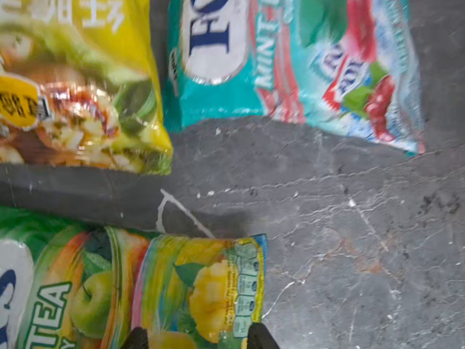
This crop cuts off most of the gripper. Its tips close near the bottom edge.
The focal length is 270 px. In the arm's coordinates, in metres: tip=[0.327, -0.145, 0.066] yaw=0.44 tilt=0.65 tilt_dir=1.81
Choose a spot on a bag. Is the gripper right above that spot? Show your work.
Bag: at (12, 69)
Going straight down, the gripper lands at: (193, 338)
Gap right in the picture ≈ -0.069 m
Gap up in the picture ≈ 0.095 m
Picture right, in the arm's axes = (cos(yaw), sin(yaw)) = (cos(0.44), sin(0.44)) = (0.905, 0.426)
Picture up, in the arm's axes = (-sin(yaw), cos(yaw)) = (-0.426, 0.905)
Move = gap right × picture right + gap up × picture up = -0.069 × (0.905, 0.426) + 0.095 × (-0.426, 0.905) = (-0.103, 0.057) m
Goal = tip + move = (0.327, -0.145) + (-0.103, 0.057) = (0.224, -0.088) m
Length of the move = √((-0.103)² + 0.057²) = 0.118 m
Lined up (within 0.02 m)? 0.118 ≥ 0.02, so no
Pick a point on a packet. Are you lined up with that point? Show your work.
Packet: at (44, 287)
Going straight down, the gripper lands at: (193, 338)
Gap right in the picture ≈ -0.057 m
Gap up in the picture ≈ 0.017 m
Picture right, in the arm's axes = (cos(yaw), sin(yaw)) = (cos(0.44), sin(0.44)) = (0.905, 0.426)
Picture up, in the arm's axes = (-sin(yaw), cos(yaw)) = (-0.426, 0.905)
Move = gap right × picture right + gap up × picture up = -0.057 × (0.905, 0.426) + 0.017 × (-0.426, 0.905) = (-0.059, -0.009) m
Goal = tip + move = (0.327, -0.145) + (-0.059, -0.009) = (0.268, -0.154) m
Length of the move = √((-0.059)² + (-0.009)²) = 0.060 m
Lined up (within 0.02 m)? 0.060 ≥ 0.02, so no
